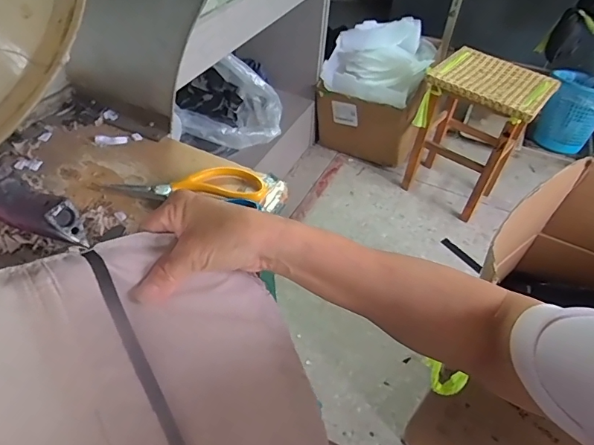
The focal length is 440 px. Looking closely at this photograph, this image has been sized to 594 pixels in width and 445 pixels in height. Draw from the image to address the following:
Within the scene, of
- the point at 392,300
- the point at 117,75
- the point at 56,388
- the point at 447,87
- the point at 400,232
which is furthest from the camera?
the point at 400,232

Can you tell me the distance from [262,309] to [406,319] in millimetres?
116

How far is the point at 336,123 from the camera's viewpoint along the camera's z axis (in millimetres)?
1822

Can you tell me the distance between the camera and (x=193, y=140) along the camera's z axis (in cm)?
123.7

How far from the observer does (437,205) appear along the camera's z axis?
5.644 ft

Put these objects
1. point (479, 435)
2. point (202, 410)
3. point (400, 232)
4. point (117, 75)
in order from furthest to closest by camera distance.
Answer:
point (400, 232)
point (479, 435)
point (117, 75)
point (202, 410)

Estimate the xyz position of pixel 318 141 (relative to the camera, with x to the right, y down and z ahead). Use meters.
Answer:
(0.092, -0.355, 1.937)

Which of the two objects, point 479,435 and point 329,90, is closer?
point 479,435

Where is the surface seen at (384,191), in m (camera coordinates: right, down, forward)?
(0.347, -0.123, 1.765)

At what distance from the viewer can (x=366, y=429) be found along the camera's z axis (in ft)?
3.62

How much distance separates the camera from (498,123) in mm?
1983

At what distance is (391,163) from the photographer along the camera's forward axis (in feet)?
6.21

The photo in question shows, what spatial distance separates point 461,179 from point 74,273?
5.783ft

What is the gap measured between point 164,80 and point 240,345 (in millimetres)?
355

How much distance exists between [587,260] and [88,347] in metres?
1.16

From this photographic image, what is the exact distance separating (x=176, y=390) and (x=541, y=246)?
1066 mm

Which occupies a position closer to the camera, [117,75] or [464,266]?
[117,75]

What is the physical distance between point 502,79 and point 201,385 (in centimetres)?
143.7

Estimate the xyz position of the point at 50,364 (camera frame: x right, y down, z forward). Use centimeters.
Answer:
(-15.3, 8.8, 27.5)

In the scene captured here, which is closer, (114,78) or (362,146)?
(114,78)

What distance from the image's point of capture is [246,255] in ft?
1.08

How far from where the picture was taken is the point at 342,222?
5.353 ft

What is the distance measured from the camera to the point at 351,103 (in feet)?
5.57
